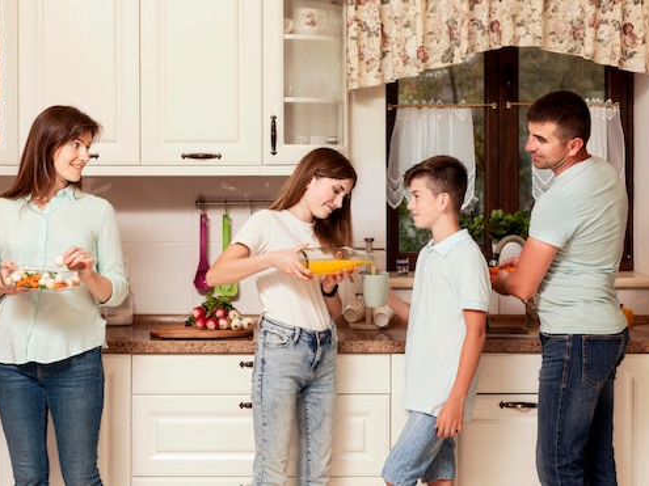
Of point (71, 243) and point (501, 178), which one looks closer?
point (71, 243)

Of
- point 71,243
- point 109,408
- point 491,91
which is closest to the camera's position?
point 71,243

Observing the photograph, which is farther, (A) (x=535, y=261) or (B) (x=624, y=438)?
(B) (x=624, y=438)

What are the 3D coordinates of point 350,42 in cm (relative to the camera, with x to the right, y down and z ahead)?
(9, -70, 333)

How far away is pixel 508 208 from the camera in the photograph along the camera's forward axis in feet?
12.3

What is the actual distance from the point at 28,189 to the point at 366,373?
119cm

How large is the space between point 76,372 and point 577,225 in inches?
54.8

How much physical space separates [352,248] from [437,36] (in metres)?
1.10

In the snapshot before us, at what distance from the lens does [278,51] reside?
3159 mm

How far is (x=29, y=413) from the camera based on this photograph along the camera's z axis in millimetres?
2486

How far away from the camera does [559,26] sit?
3.41m

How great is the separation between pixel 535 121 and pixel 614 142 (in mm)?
1166

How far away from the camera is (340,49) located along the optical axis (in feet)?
10.9

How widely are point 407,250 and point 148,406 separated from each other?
124 centimetres

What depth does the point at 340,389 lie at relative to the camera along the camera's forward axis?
2.99m

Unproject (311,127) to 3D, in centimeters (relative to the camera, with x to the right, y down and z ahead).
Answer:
(-4, -39, 322)

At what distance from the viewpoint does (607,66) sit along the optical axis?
3.71 meters

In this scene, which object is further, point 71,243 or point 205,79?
point 205,79

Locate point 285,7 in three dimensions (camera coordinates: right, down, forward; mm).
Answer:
(-133, -798, 3213)

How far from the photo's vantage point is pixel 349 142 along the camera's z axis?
3482 mm

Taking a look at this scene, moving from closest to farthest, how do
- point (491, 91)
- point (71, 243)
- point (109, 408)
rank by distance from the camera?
point (71, 243)
point (109, 408)
point (491, 91)

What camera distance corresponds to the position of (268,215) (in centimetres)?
263

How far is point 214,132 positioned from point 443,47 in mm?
894
